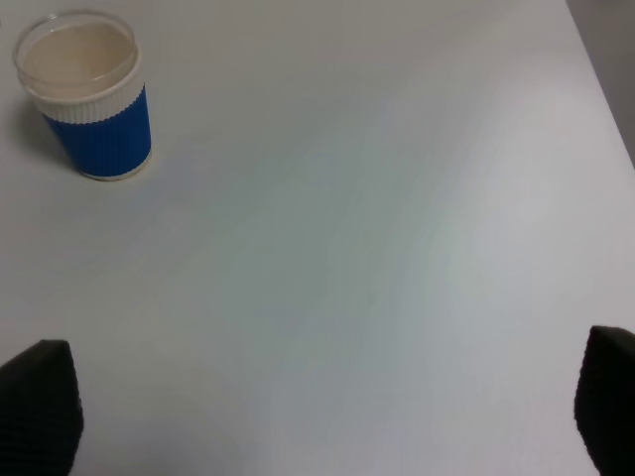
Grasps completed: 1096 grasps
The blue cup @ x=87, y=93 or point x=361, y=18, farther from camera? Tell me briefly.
Of the blue cup @ x=87, y=93 and point x=361, y=18, the one sitting further away is point x=361, y=18.
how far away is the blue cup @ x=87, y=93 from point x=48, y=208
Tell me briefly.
The distance of point x=48, y=208 from the blue cup @ x=87, y=93 is about 9.9cm.
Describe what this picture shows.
A white cup with a ridged blue band stands near the upper left of a mostly bare, pale tabletop, with dark gripper fingers visible at the lower left and right edges.
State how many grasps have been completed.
1096 grasps
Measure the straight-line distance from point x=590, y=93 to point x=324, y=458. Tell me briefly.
The distance from point x=590, y=93 to point x=324, y=458 is 38.5cm.
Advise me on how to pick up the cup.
Grip it gently around the ridged band and keep it upright, in case it's easily crushed or holds something.
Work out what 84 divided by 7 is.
12
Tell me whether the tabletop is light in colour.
Yes, the tabletop is a pale whitish colour.
